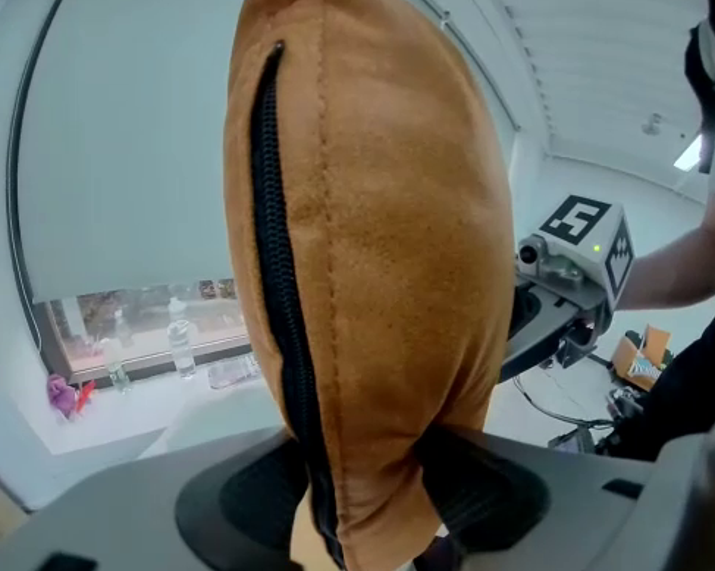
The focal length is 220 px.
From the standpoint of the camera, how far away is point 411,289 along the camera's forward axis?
0.068 metres

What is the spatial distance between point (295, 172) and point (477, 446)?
0.099 m

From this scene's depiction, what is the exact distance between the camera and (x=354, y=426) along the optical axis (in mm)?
68

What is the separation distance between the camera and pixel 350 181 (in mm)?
59

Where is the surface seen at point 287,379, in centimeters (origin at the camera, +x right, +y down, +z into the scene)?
(-2.3, 3.0, 6.5)

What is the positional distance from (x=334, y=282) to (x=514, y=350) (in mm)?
146

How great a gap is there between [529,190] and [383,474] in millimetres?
3278

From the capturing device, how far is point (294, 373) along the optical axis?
0.212ft

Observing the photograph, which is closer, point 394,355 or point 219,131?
point 394,355

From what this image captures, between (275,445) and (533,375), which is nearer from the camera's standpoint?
(275,445)

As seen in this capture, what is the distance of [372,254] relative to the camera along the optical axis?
0.064 meters

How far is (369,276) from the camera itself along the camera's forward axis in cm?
6.4

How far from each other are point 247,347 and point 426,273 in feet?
3.472

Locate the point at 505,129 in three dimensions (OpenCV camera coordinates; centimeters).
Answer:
(151.5, -170.1, 186.0)

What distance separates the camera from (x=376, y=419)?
0.069m

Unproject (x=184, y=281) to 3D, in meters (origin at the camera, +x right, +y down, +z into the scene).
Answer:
(-0.612, -0.032, 0.683)

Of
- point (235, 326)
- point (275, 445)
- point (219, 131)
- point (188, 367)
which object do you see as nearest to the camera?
point (275, 445)

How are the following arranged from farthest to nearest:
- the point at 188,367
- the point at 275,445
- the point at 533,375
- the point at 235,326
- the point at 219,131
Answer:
the point at 533,375 > the point at 235,326 > the point at 188,367 > the point at 219,131 > the point at 275,445

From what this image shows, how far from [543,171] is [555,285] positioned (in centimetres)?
380.9

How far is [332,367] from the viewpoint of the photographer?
0.065 metres

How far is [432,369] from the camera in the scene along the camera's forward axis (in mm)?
73

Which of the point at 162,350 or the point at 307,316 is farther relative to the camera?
the point at 162,350
